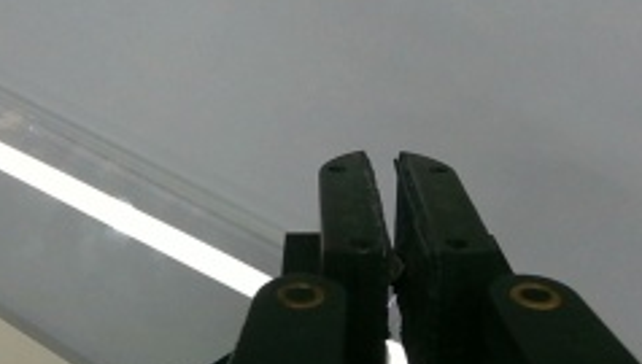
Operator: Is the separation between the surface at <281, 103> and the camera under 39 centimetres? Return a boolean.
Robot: true
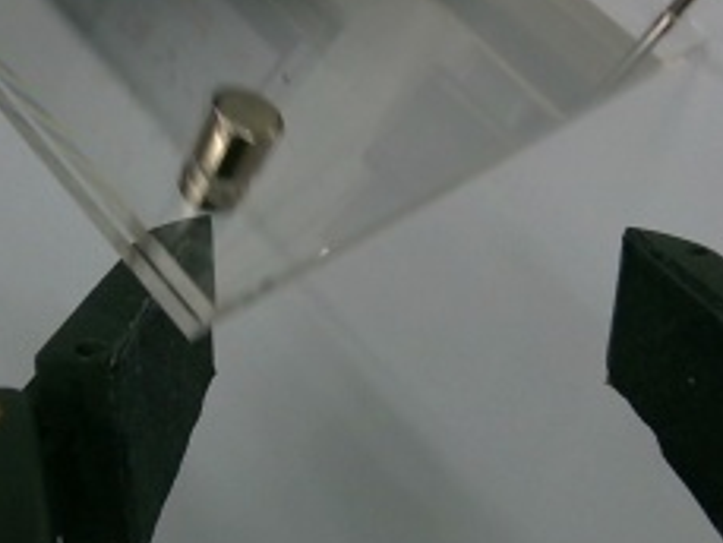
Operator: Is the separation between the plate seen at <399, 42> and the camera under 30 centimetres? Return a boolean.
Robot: true
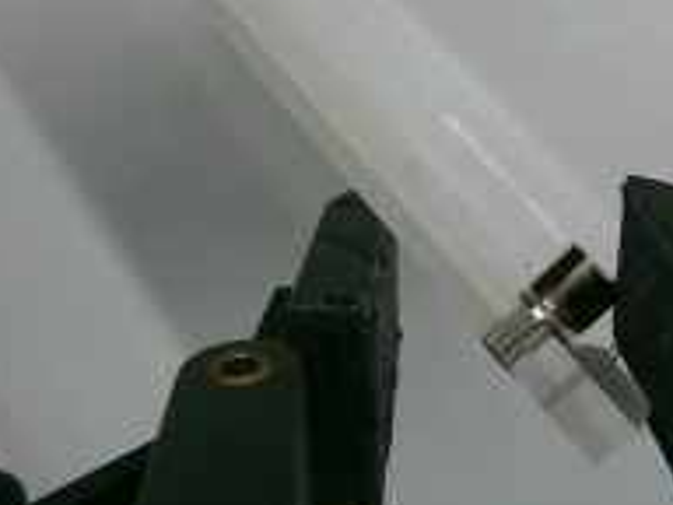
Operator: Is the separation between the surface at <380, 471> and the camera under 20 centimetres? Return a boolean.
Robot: true
